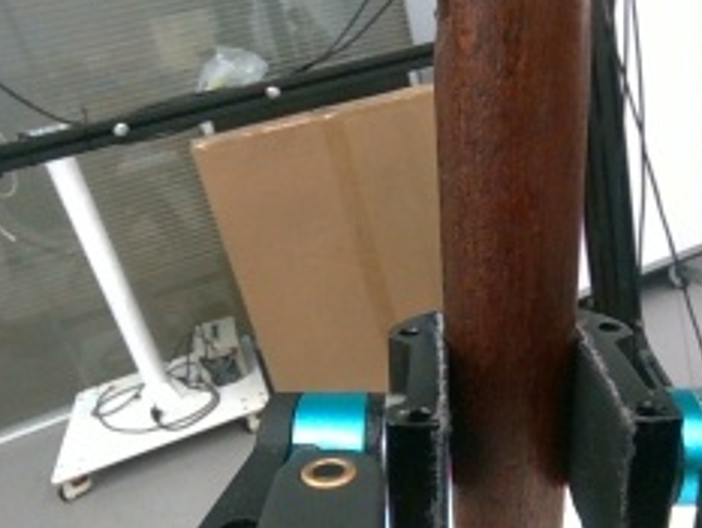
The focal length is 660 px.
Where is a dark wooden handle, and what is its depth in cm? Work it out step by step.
Pixel: (510, 285)
Edge pixels: (447, 334), (570, 334)
Apparent span = 570 - 447 = 123 px
Actual span ≈ 1.8 cm
Depth = focal length · actual span / apparent span = 660 · 1.8 / 123 = 9.7 cm
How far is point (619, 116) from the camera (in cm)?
131.6
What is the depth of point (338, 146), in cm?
183.7
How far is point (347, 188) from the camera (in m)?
1.883
